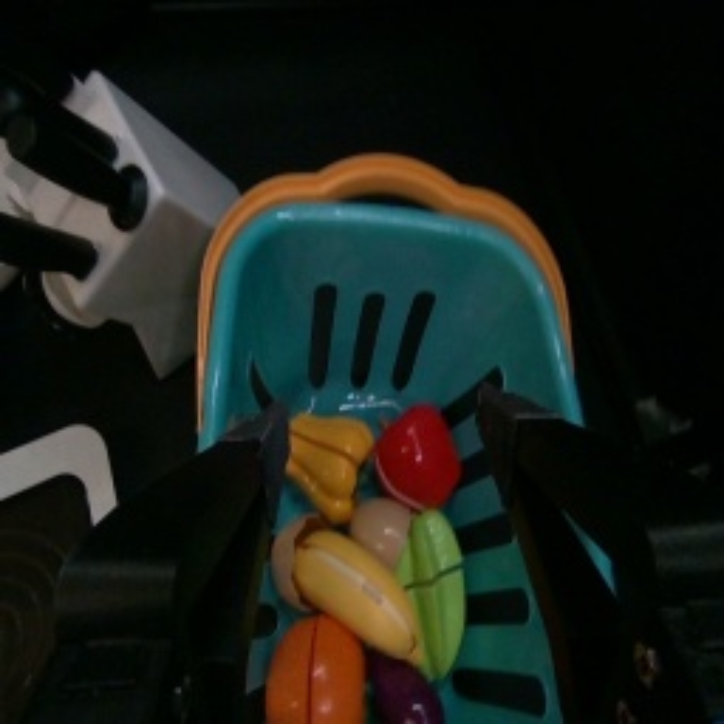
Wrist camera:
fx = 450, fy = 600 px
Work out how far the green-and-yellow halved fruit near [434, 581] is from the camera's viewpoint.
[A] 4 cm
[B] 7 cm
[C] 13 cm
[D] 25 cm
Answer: [D]
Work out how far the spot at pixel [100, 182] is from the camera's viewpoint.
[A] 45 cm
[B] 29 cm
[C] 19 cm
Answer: [C]
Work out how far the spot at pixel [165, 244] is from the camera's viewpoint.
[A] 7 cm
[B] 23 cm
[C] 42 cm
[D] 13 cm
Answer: [B]
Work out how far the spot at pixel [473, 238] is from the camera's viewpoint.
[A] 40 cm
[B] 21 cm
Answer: [B]
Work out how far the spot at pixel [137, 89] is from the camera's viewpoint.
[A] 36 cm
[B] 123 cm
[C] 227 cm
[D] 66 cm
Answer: [A]
